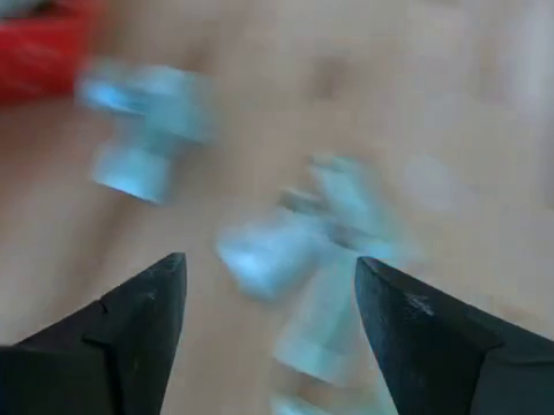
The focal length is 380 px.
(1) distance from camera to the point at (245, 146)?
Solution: 19.8 cm
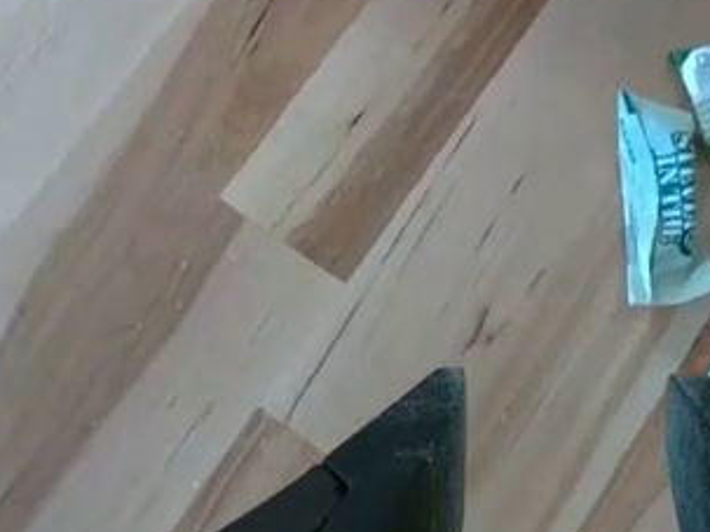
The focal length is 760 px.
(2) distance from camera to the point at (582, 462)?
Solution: 19.2 cm
